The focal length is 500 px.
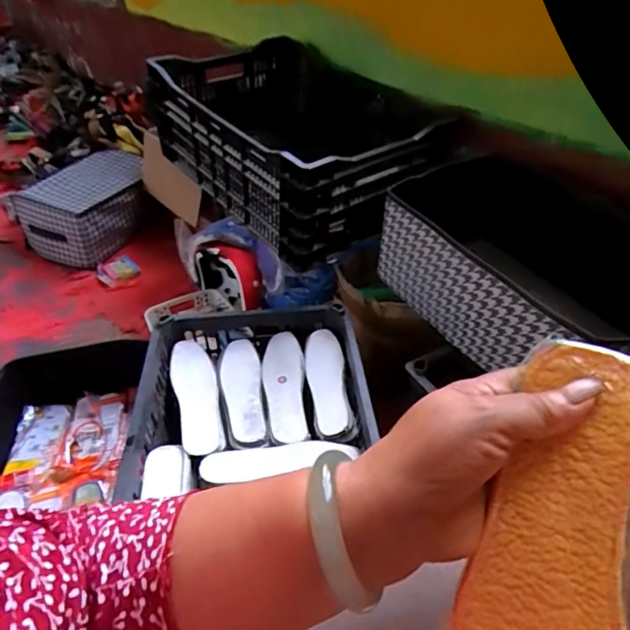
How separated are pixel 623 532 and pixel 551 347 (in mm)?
87

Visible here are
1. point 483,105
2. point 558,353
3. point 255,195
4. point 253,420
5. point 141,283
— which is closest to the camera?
point 558,353

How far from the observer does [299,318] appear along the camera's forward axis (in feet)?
3.027

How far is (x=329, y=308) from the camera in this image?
900mm

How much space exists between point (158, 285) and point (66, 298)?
0.917 feet

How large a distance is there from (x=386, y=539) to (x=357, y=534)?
1.3cm

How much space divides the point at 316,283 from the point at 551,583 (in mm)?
867

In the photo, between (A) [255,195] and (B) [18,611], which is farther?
(A) [255,195]

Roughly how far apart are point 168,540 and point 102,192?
1544mm

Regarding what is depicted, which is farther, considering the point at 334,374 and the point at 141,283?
the point at 141,283

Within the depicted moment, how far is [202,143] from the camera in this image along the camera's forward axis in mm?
1074

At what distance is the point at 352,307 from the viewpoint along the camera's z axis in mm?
1047

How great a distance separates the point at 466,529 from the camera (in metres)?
0.232

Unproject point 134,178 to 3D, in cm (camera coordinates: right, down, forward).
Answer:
(-61.9, -46.9, 170.4)

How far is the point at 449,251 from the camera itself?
0.737 metres

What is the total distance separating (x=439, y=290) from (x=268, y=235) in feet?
1.500

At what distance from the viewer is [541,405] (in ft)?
0.761

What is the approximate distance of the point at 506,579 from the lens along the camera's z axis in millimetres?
233

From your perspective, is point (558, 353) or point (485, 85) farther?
point (485, 85)

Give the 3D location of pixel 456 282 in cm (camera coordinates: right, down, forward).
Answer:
(21.2, -4.9, 74.9)

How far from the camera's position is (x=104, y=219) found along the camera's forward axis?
153.5 centimetres

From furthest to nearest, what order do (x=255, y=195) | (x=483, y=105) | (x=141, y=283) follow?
(x=141, y=283) → (x=483, y=105) → (x=255, y=195)

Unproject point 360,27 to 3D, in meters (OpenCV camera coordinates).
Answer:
(0.099, -0.620, 1.076)
